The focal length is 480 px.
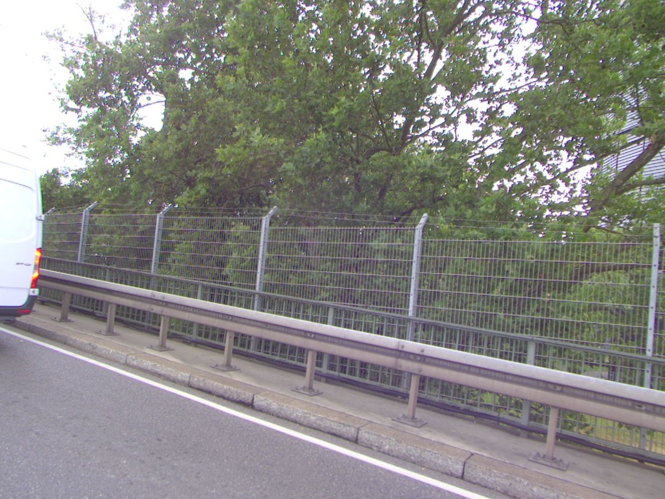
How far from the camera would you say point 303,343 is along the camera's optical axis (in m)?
5.49

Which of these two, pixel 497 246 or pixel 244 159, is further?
pixel 244 159

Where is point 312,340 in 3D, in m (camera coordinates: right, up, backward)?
(-0.23, -1.01, -5.46)

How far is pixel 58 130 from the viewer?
2015 cm

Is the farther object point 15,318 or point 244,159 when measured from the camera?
point 244,159

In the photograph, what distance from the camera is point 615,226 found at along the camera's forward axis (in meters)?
7.07

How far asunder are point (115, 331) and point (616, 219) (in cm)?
812

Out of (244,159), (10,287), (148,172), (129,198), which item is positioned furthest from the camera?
(129,198)

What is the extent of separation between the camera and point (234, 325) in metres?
6.09

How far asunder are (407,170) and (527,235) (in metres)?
1.94

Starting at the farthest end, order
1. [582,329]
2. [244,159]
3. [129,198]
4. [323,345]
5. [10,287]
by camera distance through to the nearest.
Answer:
[129,198] > [244,159] > [10,287] > [582,329] > [323,345]

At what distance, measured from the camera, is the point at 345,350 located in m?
5.22

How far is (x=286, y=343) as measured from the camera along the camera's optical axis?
5615mm

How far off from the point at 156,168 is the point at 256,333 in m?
9.30

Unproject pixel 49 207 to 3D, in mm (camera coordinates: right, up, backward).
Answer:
(-3887, 556, -6629)

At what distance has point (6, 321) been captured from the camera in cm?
612

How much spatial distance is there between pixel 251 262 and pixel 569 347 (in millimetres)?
6548

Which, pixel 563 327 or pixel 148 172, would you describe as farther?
pixel 148 172

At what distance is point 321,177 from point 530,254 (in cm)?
383

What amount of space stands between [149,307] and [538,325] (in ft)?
17.7

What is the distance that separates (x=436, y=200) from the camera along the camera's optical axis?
9.07 meters

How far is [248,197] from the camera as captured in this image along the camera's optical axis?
1891 centimetres

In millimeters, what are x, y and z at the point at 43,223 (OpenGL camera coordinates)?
(-3919, 336, -6534)
